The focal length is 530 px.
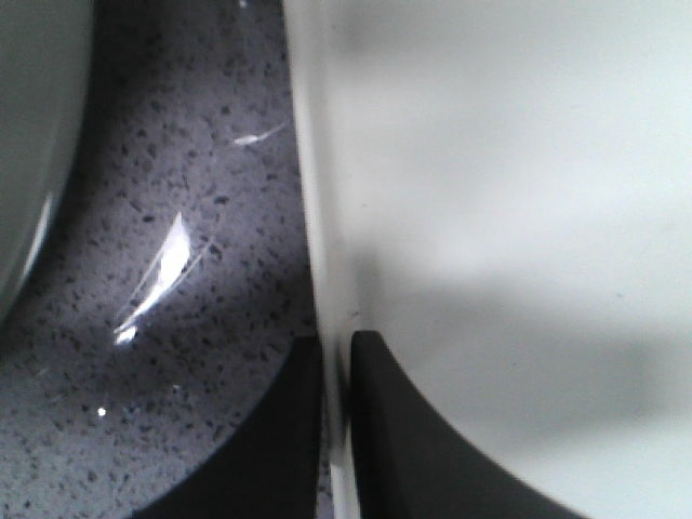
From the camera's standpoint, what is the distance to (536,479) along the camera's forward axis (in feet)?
0.454

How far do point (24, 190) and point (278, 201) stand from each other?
0.181ft

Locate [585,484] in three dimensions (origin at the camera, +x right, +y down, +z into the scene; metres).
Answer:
(0.064, 0.064, 0.138)

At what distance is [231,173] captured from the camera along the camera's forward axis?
5.09 inches

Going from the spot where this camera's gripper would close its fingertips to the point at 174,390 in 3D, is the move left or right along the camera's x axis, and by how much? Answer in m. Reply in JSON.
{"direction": "left", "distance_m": 0.039}

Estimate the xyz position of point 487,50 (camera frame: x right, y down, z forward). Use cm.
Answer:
(3.5, -4.2, 12.5)

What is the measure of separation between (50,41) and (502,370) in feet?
0.420

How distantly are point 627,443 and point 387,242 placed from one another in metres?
0.080

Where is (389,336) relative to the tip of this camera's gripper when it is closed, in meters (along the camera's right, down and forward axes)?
(0.013, -0.005, 0.012)

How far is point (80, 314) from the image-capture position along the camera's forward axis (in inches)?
5.21

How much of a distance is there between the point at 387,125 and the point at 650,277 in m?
0.073

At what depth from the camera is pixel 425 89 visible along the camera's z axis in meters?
0.126

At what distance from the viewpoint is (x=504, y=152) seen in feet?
0.417

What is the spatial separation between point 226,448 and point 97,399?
7.4cm

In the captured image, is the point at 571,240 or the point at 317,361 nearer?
the point at 317,361

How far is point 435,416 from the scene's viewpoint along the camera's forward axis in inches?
3.32

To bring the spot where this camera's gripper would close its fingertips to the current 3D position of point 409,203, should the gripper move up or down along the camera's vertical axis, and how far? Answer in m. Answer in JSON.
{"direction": "up", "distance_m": 0.037}

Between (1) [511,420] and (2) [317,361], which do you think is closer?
(2) [317,361]

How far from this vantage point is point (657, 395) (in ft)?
0.441

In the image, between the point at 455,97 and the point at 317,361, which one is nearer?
the point at 317,361

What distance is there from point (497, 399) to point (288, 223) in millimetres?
68

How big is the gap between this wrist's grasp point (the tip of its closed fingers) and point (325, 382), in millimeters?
8

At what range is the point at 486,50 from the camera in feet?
0.409

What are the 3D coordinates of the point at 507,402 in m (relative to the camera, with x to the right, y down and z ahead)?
(0.043, 0.042, 0.135)

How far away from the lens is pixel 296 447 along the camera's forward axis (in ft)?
0.245
